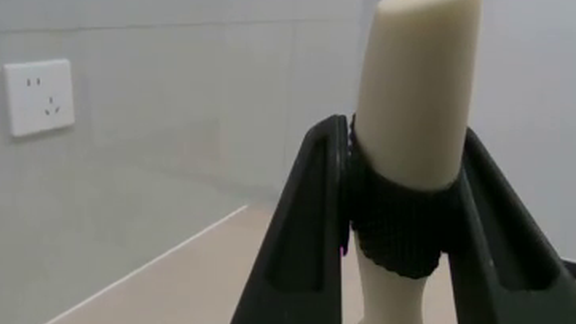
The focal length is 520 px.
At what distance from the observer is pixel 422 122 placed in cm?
8.6

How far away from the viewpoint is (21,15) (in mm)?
538

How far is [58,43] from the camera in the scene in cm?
58.2

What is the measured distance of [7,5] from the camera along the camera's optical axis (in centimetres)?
52.4

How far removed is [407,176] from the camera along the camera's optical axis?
0.294ft

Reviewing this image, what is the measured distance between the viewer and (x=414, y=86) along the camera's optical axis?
8.6 cm

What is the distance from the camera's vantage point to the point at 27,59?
0.556 m

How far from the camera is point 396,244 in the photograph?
97 millimetres

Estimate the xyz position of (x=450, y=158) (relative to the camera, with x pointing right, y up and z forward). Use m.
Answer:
(0.029, 0.001, 0.089)

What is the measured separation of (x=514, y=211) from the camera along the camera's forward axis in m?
0.083
